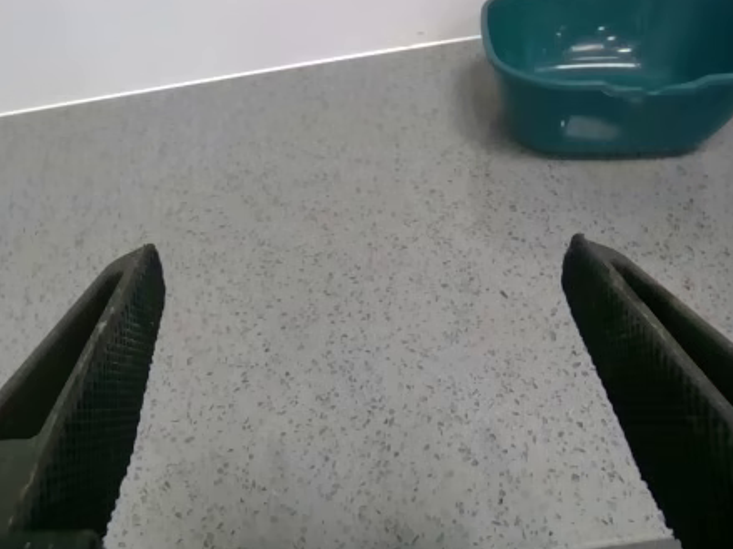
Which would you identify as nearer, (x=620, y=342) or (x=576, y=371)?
(x=620, y=342)

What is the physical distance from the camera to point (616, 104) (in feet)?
1.309

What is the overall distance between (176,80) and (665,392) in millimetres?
600

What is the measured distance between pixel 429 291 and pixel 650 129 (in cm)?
21.6

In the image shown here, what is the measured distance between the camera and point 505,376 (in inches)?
12.23

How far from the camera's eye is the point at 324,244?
0.396 m

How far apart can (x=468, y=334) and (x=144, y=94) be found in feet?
1.520

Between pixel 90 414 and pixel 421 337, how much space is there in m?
0.264

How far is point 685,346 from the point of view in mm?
94

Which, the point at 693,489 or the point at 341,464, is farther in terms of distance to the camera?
the point at 341,464

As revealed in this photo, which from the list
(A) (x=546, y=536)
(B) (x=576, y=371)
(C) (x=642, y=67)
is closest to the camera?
(A) (x=546, y=536)

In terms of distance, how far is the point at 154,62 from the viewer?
1.842 ft

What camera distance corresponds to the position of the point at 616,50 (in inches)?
21.08

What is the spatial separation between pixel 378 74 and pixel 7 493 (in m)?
0.574

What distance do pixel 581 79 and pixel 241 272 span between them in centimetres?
38.1

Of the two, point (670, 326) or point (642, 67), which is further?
point (642, 67)

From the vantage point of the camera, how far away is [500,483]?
0.268 m

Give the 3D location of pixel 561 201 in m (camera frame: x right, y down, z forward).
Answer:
(0.145, -0.055, 0.417)

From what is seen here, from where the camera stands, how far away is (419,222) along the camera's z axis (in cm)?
40.7

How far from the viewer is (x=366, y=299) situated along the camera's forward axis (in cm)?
35.6

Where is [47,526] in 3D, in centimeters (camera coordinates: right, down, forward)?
(-4.1, 3.2, 6.5)

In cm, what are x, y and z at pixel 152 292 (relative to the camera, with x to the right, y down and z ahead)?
(-4.6, 0.4, 11.2)

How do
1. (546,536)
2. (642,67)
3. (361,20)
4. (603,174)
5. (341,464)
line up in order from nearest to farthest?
1. (546,536)
2. (341,464)
3. (603,174)
4. (642,67)
5. (361,20)
